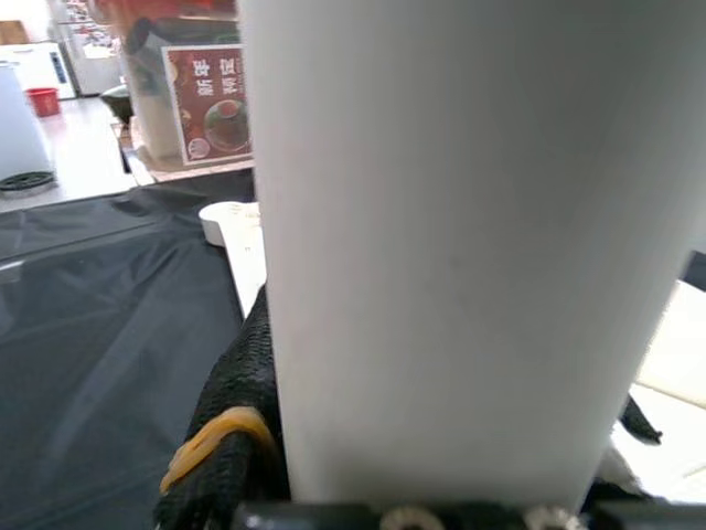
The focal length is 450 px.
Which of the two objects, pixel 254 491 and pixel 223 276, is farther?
pixel 223 276

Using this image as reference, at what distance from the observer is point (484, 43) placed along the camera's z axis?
37mm

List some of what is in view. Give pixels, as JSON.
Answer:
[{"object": "yellow rubber band", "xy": [210, 441]}]

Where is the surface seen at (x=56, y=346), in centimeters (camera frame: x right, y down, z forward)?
(-24.5, 6.7, 36.5)

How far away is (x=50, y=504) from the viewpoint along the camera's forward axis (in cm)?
25.4

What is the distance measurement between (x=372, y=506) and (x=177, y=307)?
381 mm

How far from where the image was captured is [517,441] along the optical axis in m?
0.058

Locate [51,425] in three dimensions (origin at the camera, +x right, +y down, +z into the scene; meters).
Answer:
(-0.205, 0.108, 0.299)

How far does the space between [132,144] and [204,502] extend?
0.871 metres

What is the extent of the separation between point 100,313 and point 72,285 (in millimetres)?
65

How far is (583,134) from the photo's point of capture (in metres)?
0.040

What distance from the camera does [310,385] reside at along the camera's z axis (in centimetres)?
6.1

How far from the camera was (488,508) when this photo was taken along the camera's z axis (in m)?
0.062

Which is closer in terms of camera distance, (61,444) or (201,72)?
(61,444)

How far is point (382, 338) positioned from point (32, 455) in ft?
1.070

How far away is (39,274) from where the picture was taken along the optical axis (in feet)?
1.487

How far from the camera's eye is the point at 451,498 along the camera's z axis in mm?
62

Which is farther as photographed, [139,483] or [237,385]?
[139,483]
